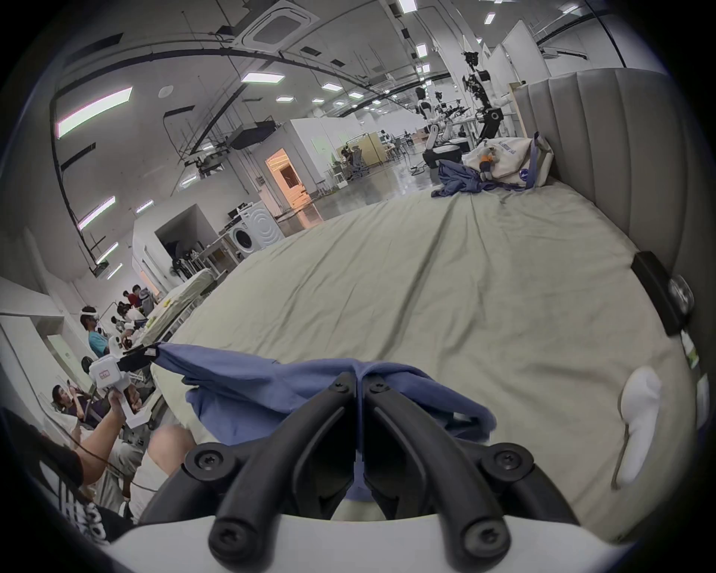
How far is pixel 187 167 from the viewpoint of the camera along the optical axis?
5.007 m

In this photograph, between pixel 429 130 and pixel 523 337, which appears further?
pixel 429 130

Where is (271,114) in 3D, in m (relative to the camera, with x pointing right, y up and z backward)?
(-3.014, 6.037, -5.411)

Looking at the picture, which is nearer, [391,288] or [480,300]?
[480,300]

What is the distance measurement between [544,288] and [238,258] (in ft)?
14.527

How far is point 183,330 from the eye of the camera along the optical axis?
0.949 meters

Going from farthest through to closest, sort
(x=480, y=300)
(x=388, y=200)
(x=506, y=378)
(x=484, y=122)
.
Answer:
(x=484, y=122), (x=388, y=200), (x=480, y=300), (x=506, y=378)

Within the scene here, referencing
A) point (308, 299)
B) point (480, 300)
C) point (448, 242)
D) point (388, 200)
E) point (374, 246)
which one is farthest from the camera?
point (388, 200)

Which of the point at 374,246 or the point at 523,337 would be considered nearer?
the point at 523,337

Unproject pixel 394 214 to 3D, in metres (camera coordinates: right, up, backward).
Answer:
(0.141, 0.276, -0.774)

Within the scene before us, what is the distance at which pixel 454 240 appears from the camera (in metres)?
0.460

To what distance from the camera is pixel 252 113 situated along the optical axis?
500.7cm

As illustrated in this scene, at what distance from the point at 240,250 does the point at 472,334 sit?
3689 millimetres

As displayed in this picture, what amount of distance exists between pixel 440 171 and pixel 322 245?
628 mm

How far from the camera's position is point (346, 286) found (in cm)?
51.7

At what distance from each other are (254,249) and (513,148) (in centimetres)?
340.9

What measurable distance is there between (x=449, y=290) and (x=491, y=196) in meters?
0.450

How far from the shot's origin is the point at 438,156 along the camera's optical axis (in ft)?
10.407

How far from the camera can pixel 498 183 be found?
22.88 inches

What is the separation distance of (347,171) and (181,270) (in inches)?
240.71

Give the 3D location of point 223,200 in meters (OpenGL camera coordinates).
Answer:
(-4.817, 3.107, -6.259)

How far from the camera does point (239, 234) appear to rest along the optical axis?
9.852 ft

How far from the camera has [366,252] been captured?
618 mm
